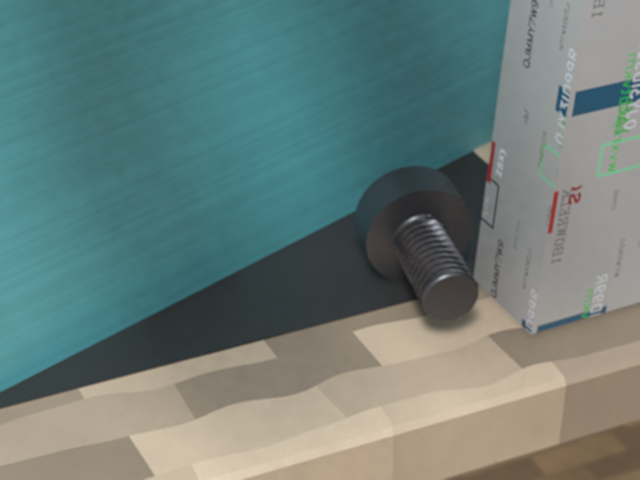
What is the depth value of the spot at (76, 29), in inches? approx. 19.2 inches
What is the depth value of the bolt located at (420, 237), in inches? approx. 22.4 inches
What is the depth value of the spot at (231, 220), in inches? approx. 22.8 inches
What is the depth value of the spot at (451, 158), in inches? approx. 26.1 inches
